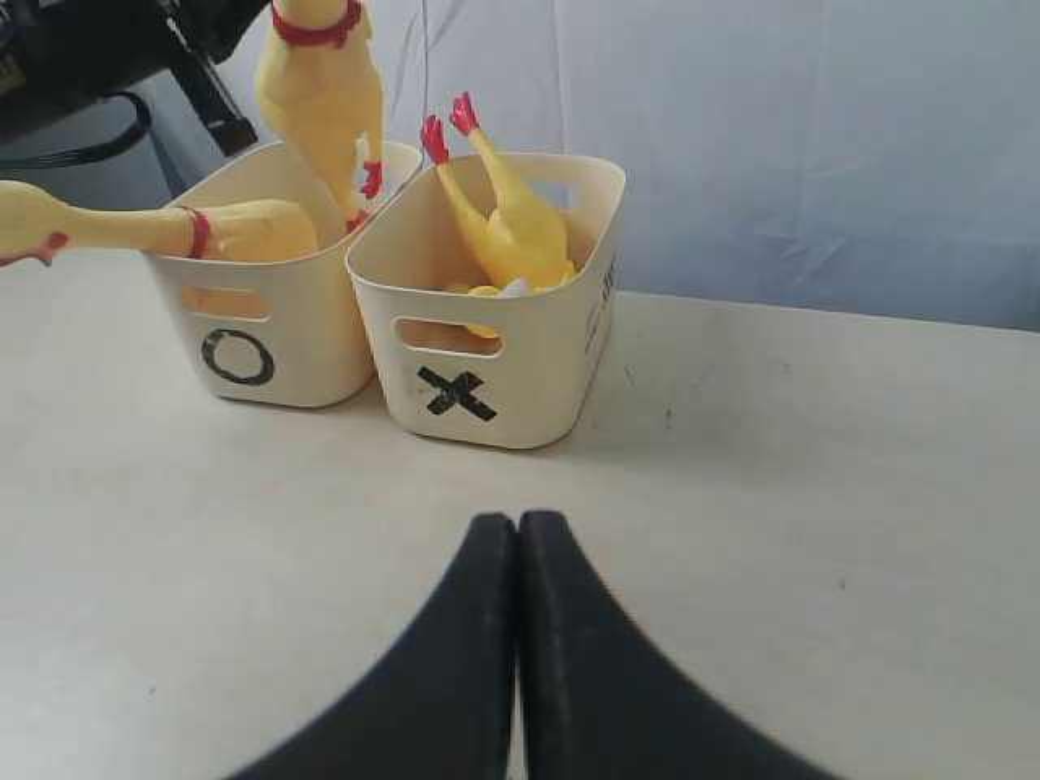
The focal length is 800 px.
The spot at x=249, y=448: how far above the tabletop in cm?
0.0 cm
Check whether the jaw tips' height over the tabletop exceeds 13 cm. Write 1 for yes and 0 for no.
1
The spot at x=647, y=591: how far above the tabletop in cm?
0.0 cm
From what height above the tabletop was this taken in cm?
40.3 cm
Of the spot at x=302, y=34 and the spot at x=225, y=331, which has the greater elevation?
the spot at x=302, y=34
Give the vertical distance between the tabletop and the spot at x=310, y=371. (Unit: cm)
4.2 cm
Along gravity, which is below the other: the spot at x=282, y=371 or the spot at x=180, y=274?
the spot at x=282, y=371
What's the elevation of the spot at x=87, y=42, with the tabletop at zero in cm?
30.9 cm
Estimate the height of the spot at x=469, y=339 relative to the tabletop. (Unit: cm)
9.6 cm
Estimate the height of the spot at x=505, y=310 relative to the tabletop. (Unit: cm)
13.3 cm
